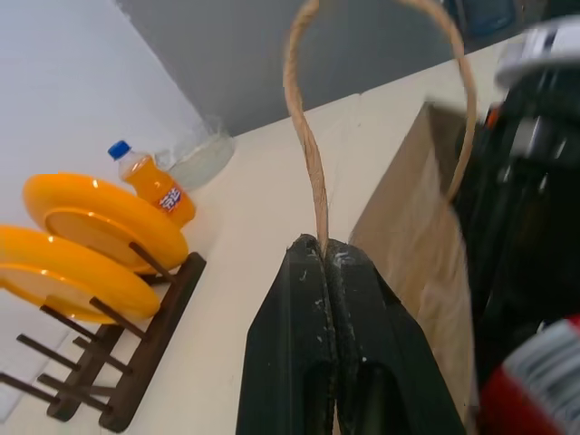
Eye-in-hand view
Measured from the camera, is the spot at pixel (422, 353) farther than the spot at pixel (353, 115)?
no

Which one is closer to the lens, the spot at pixel (120, 343) or the spot at pixel (76, 398), in this image?
the spot at pixel (76, 398)

Tell me the distance from the viewpoint to the spot at pixel (347, 152).
approx. 47.5 cm

From where this photo was taken, how far away is the spot at pixel (101, 330)?
approx. 43.5 cm

